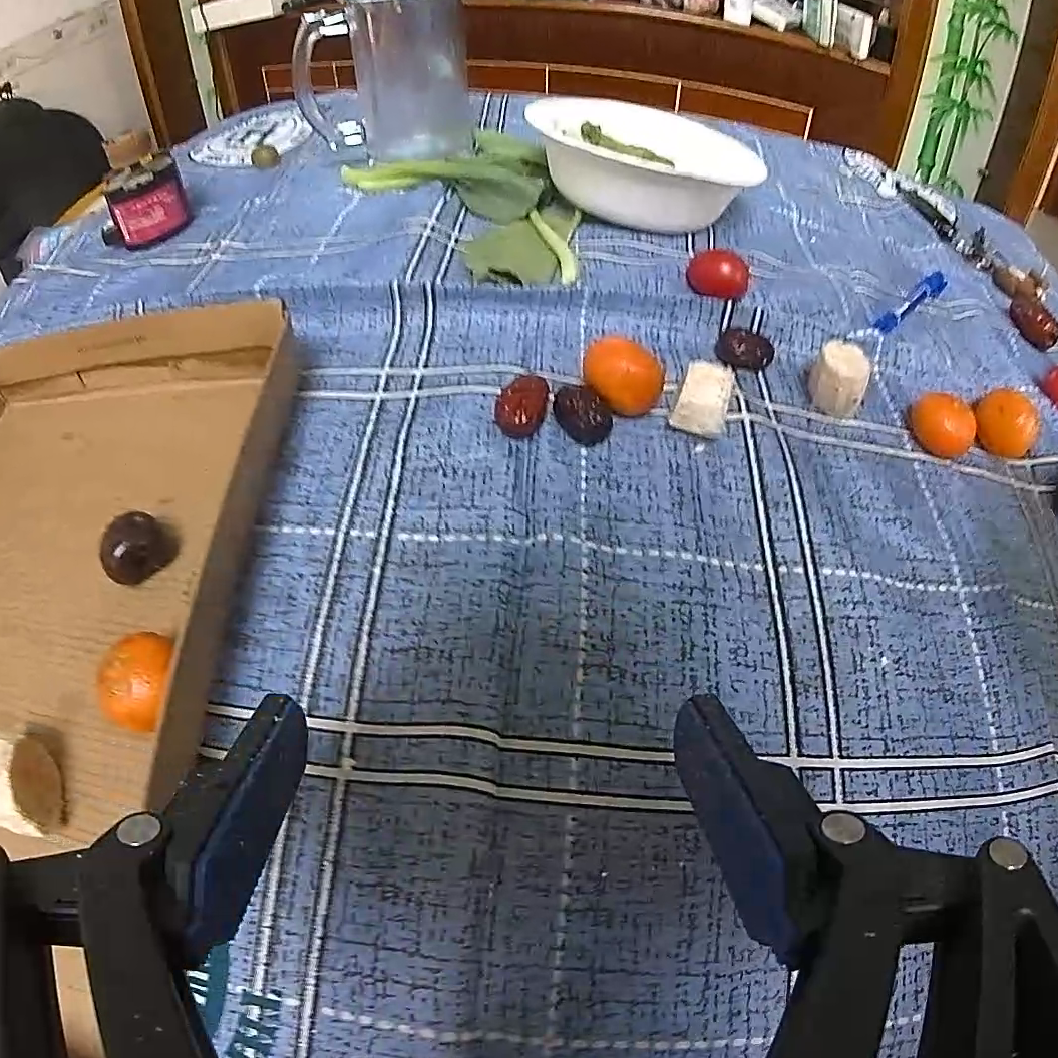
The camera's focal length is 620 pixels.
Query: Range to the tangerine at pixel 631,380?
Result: 229 mm
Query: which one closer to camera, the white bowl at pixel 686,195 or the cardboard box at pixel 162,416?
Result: the cardboard box
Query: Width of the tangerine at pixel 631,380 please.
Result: 34 mm
